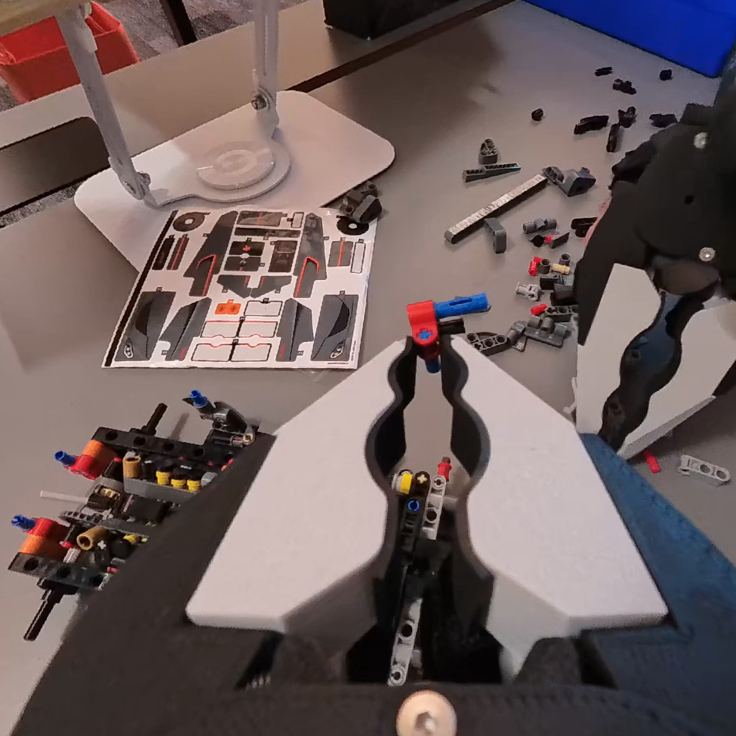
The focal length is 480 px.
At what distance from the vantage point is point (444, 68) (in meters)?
0.496

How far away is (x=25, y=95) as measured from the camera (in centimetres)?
189.2

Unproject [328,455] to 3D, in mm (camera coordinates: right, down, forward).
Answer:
(-7, 17, 90)

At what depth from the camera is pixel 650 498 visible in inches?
2.90

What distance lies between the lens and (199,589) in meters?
0.069

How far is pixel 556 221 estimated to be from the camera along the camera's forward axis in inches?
13.51

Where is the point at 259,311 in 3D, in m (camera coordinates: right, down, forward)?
(-0.069, -0.037, 0.334)

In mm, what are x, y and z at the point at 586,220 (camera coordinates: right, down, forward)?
(163, -109, 343)

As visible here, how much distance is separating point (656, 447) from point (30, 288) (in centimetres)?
42.4

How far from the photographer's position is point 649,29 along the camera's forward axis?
46.2 cm

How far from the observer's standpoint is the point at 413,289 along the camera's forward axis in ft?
1.088

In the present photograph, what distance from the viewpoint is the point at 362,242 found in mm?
362

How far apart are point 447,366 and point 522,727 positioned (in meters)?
0.085

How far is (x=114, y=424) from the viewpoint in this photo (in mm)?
299

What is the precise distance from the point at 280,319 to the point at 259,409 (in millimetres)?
67
